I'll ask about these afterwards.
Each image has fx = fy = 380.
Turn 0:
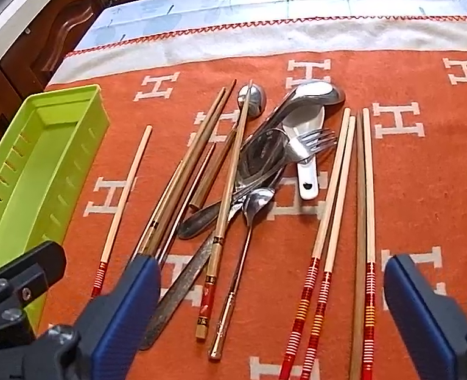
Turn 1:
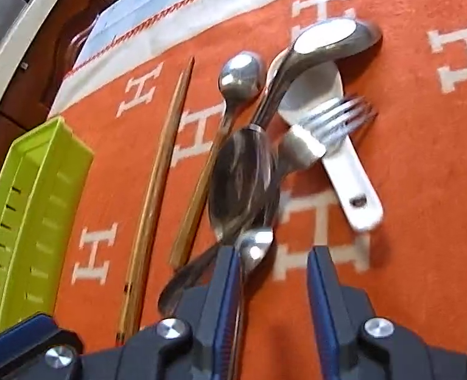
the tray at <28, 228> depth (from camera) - 25.1 centimeters
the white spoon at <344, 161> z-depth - 15.4 centimeters
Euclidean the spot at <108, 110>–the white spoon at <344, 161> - 25.7 centimeters
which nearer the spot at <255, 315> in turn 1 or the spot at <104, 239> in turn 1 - The spot at <255, 315> in turn 1
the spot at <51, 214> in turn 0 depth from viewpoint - 30.5 centimeters
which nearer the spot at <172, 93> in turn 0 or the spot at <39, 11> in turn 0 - The spot at <172, 93> in turn 0
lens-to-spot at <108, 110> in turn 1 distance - 33.7 centimeters
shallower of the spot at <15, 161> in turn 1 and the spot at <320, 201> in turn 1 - The spot at <320, 201> in turn 1
